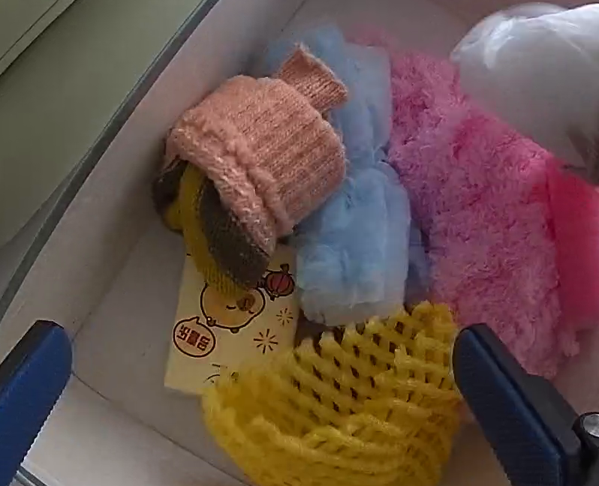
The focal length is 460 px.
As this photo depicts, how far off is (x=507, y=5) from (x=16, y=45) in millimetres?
440

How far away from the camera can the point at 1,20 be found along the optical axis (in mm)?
343

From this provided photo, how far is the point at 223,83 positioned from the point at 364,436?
0.138 metres

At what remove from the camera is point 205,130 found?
0.144 m

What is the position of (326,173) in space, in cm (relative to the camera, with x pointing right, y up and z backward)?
(0.9, 2.4, -15.7)

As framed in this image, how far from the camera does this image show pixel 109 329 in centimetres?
20.6

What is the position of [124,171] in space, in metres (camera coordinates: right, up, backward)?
(-0.057, 0.023, -0.142)

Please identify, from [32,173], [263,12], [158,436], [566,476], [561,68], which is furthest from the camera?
[32,173]

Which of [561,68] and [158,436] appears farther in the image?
[158,436]

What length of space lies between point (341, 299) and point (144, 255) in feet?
0.325

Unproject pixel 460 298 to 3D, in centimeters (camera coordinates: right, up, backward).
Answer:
(5.9, -2.1, -16.2)

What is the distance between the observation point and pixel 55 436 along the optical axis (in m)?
0.145

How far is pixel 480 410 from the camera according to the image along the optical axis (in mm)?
98

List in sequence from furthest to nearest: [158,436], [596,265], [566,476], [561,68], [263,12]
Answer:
[158,436] → [263,12] → [596,265] → [561,68] → [566,476]

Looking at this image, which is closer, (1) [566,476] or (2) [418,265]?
(1) [566,476]

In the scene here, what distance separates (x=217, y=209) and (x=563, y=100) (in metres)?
0.110

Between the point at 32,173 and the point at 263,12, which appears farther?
the point at 32,173

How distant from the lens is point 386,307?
6.46 inches

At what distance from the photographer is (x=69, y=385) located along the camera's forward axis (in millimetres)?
191

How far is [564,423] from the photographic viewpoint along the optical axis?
73 mm

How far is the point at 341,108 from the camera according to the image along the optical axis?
0.570 ft

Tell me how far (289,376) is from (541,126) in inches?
4.21
